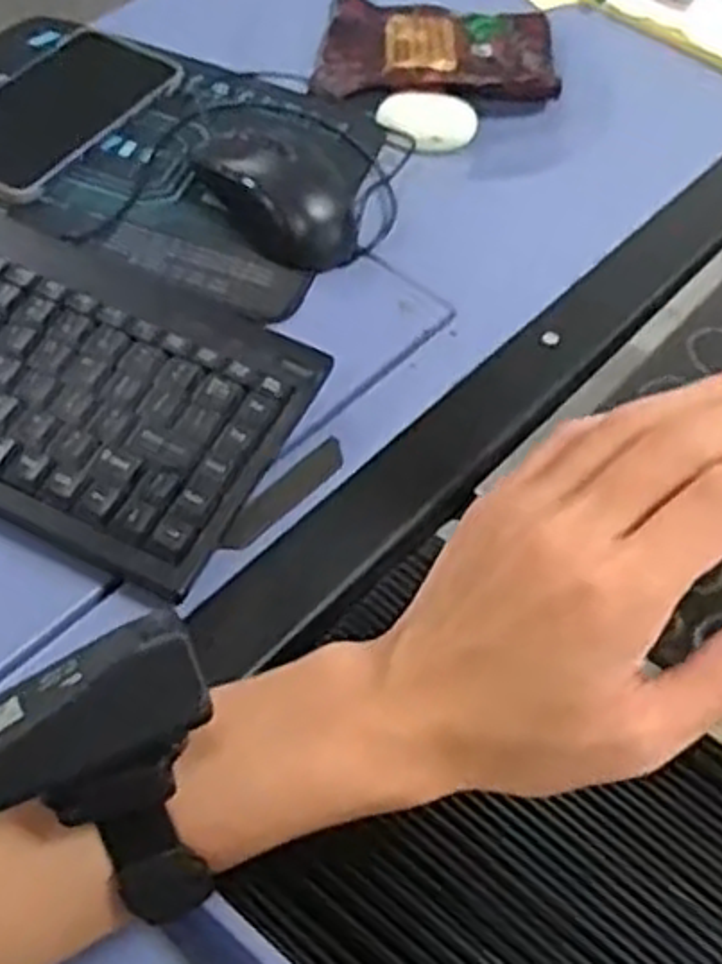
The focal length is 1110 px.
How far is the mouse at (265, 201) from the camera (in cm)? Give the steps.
Endpoints: (235, 132), (338, 267)
Real span: about 9.1 cm
Apparent span = sqrt((338 - 235)^2 + (267 - 132)^2) = 170 px
Distance from the camera = focal length * real span / apparent span = 1110 * 9.1 / 170 = 59.4 cm
